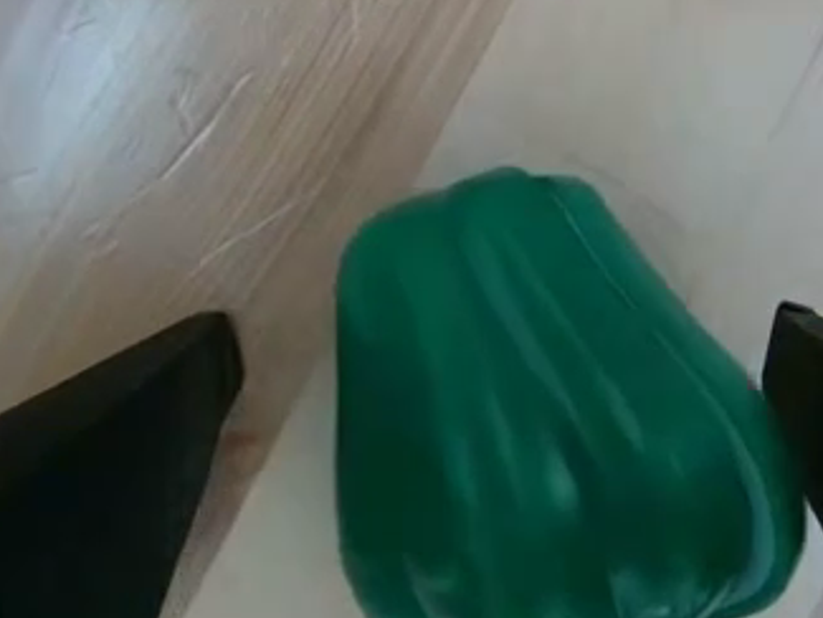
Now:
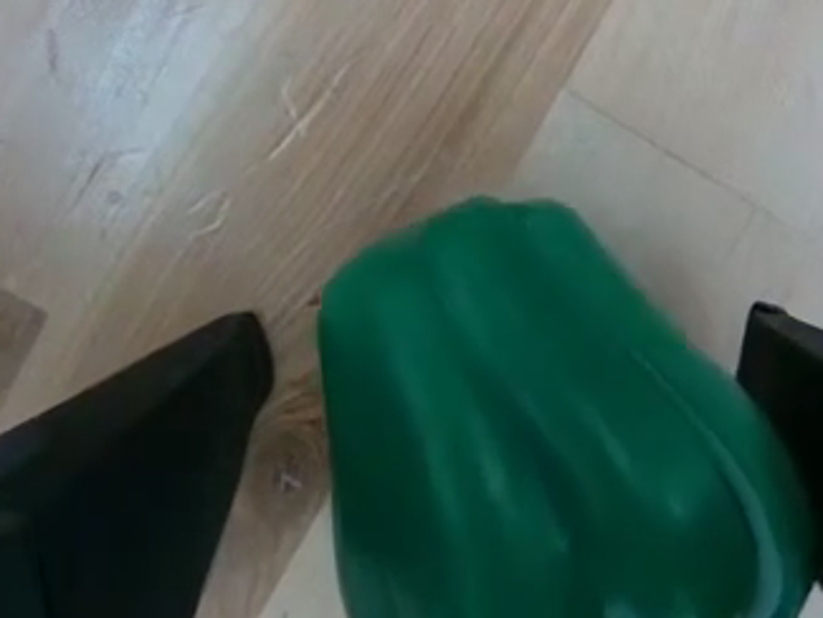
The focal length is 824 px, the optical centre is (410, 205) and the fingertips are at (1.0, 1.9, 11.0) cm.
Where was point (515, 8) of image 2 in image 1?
[410, 19]
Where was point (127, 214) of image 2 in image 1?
[22, 237]
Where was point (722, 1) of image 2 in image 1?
[617, 8]
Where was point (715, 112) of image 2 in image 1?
[612, 118]
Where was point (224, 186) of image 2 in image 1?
[120, 205]
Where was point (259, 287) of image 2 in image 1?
[159, 308]
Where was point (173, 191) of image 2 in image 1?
[69, 212]
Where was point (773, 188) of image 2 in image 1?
[673, 191]
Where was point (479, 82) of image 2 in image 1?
[377, 93]
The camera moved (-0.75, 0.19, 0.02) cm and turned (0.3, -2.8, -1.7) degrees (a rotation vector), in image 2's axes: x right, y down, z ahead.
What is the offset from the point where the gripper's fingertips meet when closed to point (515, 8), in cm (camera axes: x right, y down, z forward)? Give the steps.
Match in image 1: (410, 19)
Lens distortion: small
Corrected for the turn = (410, 19) rotated by (-0.3, 2.8, 1.7) degrees = (456, 24)
Parallax in x = 456 − 515 = -59 px
Pixels from centre = 456 − 410 = 46 px
Depth = (focal length × move right − pixels from centre × move ahead) ÷ parallax = (824 × (-0.75) − 46 × 0.02) ÷ (-59) = (-618 − 0.92) ÷ (-59) = -618.92 ÷ (-59) = 10.5 cm
Right of the camera = (x − centre x) × depth ÷ focal length = (515 − 410) × 10.5 ÷ 824 = 1.3 cm
Down from the camera = (y − centre y) × depth ÷ focal length = (8 − 205) × 10.5 ÷ 824 = -2.5 cm
Offset = (right, down, depth) − fingertips = (1.3, -2.5, 10.5) − (1.0, 1.9, 11.0) = (0.3, -4.4, -0.5) cm
If I closed now, would that point be between the fingertips? no
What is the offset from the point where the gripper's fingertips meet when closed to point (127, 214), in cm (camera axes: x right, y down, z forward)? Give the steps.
Match in image 1: (22, 237)
Lens distortion: small
Corrected for the turn = (22, 237) rotated by (-0.3, 2.8, 1.7) degrees = (69, 230)
Parallax in x = 69 − 127 = -58 px
Pixels from centre = 69 − 410 = -341 px
Depth = (focal length × move right − pixels from centre × move ahead) ÷ parallax = (824 × (-0.75) − (-341) × 0.02) ÷ (-58) = (-618 − (-6.82)) ÷ (-58) = -611.18 ÷ (-58) = 10.5 cm
Right of the camera = (x − centre x) × depth ÷ focal length = (127 − 410) × 10.5 ÷ 824 = -3.6 cm
Down from the camera = (y − centre y) × depth ÷ focal length = (214 − 205) × 10.5 ÷ 824 = 0.1 cm
Offset = (right, down, depth) − fingertips = (-3.6, 0.1, 10.5) − (1.0, 1.9, 11.0) = (-4.6, -1.8, -0.5) cm
If I closed now, would that point be between the fingertips? no
